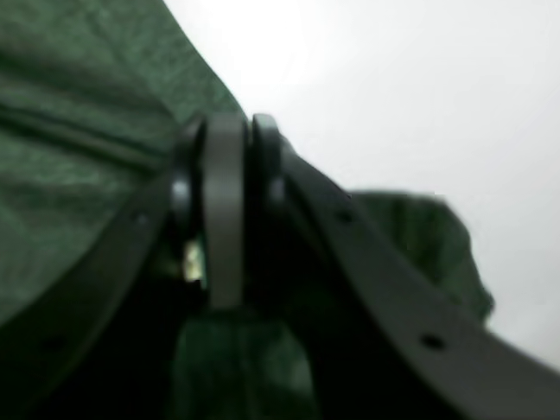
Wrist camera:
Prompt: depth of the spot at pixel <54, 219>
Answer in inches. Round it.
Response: 5 inches.

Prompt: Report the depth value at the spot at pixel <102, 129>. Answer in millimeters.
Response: 120 millimeters.

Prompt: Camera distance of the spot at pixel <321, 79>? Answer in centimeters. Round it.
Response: 13 centimeters.

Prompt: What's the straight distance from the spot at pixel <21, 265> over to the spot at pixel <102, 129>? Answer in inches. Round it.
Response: 2 inches.

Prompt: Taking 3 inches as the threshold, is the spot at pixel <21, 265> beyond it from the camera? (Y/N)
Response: Y.

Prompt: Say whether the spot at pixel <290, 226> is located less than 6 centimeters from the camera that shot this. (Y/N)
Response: N.

